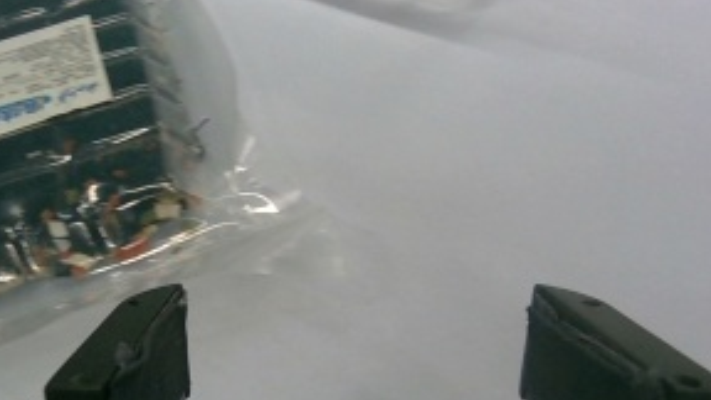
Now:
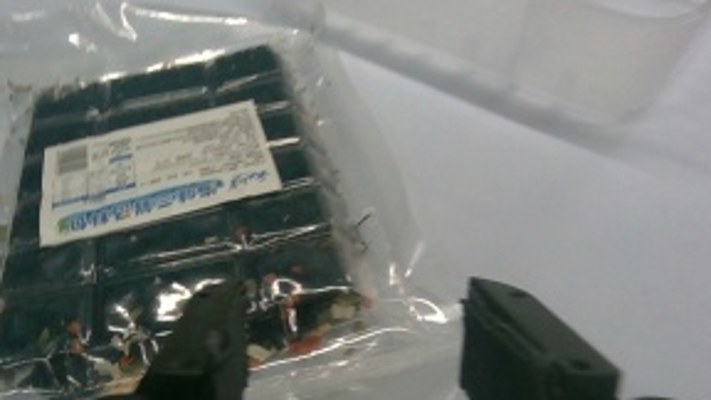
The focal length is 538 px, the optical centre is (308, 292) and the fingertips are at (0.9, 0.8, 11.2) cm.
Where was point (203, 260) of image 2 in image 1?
[24, 175]
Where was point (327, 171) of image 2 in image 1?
[165, 80]
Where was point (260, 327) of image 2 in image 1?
[80, 233]
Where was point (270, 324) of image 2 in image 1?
[91, 229]
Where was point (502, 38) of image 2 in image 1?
out of view
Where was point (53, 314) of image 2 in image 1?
out of view
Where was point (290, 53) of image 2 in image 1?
out of view
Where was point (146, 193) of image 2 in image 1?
out of view
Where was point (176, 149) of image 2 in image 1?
[4, 70]
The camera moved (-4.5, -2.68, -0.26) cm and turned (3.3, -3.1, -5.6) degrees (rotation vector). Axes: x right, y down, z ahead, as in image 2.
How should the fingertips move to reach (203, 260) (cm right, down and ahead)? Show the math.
Same point in image 1: (24, 175)
Lens distortion: small
Corrected for the turn = (24, 175) rotated by (-3.3, 3.1, 5.6) degrees = (74, 185)
Shift in x = 74 - 203 = -129 px
Pixels from centre = 74 - 308 = -234 px
Depth = (focal length * move right - pixels from centre * move ahead) / shift = (538 * (-4.5) - (-234) * (-0.26)) / (-129) = (-2421 - 60.84) / (-129) = -2481.84 / (-129) = 19.2 cm
Right of the camera = (x - centre x) * depth / focal length = (203 - 308) * 19.2 / 538 = -3.7 cm
Down from the camera = (y - centre y) * depth / focal length = (260 - 292) * 19.2 / 538 = -1.1 cm
From the fingertips = (right, down, depth) - fingertips = (-3.7, -1.1, 19.2) - (0.9, 0.8, 11.2) = (-4.6, -1.9, 8.0) cm
Would the fingertips close on that exact spot? no
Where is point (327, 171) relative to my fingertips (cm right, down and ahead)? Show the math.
Same point in image 1: (165, 80)
Lens distortion: small
Corrected for the turn = (165, 80) rotated by (-3.3, 3.1, 5.6) degrees = (217, 106)
Shift in x = 217 - 327 = -110 px
Pixels from centre = 217 - 308 = -91 px
Depth = (focal length * move right - pixels from centre * move ahead) / shift = (538 * (-4.5) - (-91) * (-0.26)) / (-110) = (-2421 - 23.66) / (-110) = -2444.66 / (-110) = 22.2 cm
Right of the camera = (x - centre x) * depth / focal length = (327 - 308) * 22.2 / 538 = 0.8 cm
Down from the camera = (y - centre y) * depth / focal length = (171 - 292) * 22.2 / 538 = -5.0 cm
From the fingertips = (right, down, depth) - fingertips = (0.8, -5.0, 22.2) - (0.9, 0.8, 11.2) = (-0.1, -5.8, 11.0) cm
Would the fingertips close on that exact spot? no
